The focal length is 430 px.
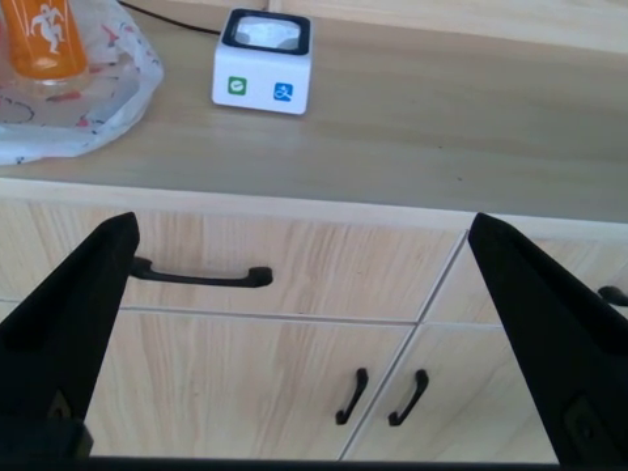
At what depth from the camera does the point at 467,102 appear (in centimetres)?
53.6

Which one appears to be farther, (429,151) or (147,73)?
(429,151)

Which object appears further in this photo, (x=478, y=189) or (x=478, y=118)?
(x=478, y=118)

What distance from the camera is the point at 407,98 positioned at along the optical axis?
1.691 feet

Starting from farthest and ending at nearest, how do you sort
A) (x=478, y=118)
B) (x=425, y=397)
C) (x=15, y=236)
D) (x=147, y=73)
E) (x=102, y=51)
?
1. (x=425, y=397)
2. (x=478, y=118)
3. (x=102, y=51)
4. (x=147, y=73)
5. (x=15, y=236)

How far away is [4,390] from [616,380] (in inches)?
4.08

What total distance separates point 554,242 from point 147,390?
46.9cm

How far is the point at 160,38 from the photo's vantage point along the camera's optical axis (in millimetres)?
542

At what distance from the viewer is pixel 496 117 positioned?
20.31 inches

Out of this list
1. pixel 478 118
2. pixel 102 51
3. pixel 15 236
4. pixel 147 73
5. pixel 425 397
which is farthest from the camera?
pixel 425 397

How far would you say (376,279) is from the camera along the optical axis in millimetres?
404

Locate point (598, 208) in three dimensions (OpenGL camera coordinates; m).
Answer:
(0.252, 0.023, -0.401)

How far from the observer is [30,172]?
30.6cm

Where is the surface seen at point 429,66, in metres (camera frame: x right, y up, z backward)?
(0.160, 0.232, -0.609)

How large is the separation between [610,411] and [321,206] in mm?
271

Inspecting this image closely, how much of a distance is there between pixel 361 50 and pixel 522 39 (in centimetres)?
32.1

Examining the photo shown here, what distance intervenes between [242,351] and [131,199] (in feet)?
0.735

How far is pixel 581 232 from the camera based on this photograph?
0.388 metres

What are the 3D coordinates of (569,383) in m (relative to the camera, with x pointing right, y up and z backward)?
(0.051, -0.030, -0.090)

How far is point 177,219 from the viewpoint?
33.8cm

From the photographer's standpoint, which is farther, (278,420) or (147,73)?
(278,420)

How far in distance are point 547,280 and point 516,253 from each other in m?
0.012

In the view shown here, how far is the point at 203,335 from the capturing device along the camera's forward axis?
0.444 metres
